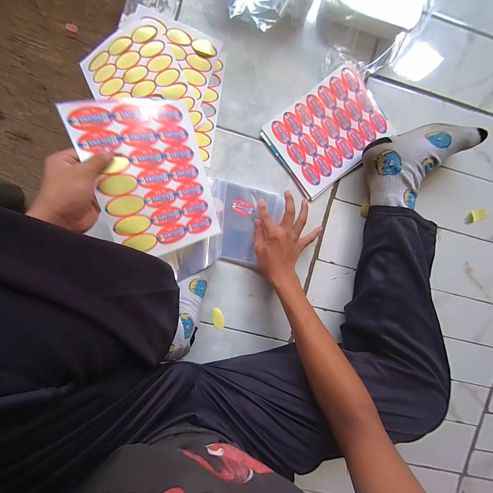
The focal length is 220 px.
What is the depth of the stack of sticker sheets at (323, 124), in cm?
45.4
